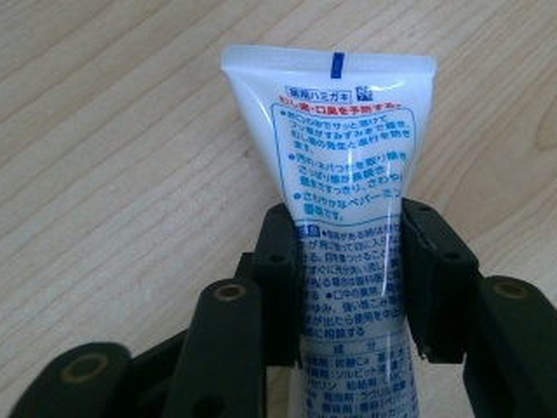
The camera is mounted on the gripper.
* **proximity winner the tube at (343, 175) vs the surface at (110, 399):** surface at (110, 399)
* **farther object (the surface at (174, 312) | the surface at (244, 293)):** surface at (174, 312)
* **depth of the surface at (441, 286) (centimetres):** 7
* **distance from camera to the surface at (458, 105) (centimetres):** 13
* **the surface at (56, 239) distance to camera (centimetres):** 12
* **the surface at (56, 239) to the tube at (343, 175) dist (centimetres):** 9
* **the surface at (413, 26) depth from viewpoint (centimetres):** 13
